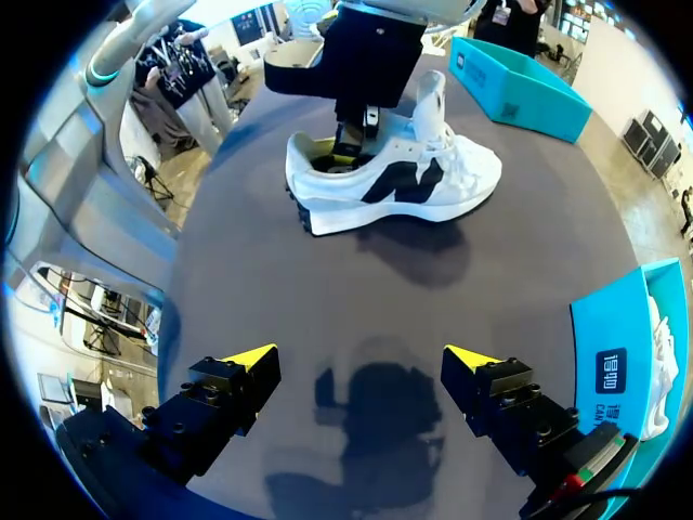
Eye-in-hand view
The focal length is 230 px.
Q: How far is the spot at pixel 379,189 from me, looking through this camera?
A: 22.8 cm.
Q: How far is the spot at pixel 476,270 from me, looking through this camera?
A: 25.6 cm.
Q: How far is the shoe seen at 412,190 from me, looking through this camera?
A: 23.7 cm.
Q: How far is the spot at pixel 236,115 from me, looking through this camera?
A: 168.1 cm.
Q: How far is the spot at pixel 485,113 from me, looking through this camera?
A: 38.4 cm.
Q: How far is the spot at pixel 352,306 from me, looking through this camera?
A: 25.5 cm.
